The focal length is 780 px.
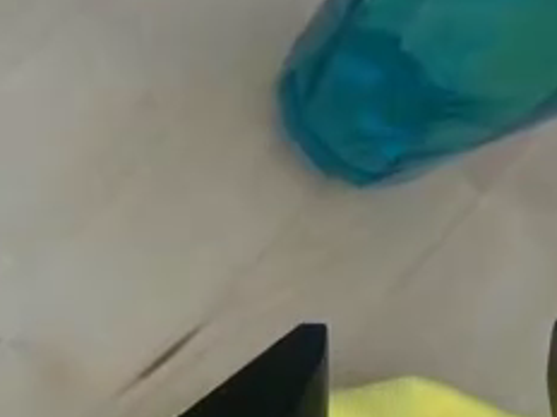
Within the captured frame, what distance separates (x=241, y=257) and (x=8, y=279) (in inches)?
2.80

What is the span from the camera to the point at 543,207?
300 millimetres

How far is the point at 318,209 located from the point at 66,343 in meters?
0.093

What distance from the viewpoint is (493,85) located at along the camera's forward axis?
7.41 inches

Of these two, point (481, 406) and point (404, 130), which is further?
point (481, 406)

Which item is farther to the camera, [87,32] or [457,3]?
[87,32]

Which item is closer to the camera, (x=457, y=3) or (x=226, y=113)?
(x=457, y=3)

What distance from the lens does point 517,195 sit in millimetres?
297

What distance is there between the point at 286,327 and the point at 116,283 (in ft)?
0.187

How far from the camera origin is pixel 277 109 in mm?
274

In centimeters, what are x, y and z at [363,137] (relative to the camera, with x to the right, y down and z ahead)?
(2.7, -2.2, 24.1)

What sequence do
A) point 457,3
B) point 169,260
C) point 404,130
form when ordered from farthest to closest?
1. point 169,260
2. point 404,130
3. point 457,3

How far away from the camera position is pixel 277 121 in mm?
273

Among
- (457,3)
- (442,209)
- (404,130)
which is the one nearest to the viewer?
(457,3)

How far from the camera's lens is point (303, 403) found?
8.2 cm

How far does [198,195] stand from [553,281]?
14.1 cm

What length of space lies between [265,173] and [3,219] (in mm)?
84

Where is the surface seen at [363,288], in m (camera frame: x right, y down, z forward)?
(0.030, 0.028, 0.270)

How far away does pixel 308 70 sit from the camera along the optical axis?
0.813 ft

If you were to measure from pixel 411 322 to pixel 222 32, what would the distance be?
122mm

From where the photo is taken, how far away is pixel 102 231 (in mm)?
248

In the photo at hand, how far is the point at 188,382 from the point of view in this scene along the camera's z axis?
0.246m

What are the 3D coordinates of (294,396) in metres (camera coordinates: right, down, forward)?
(0.002, 0.020, 0.081)
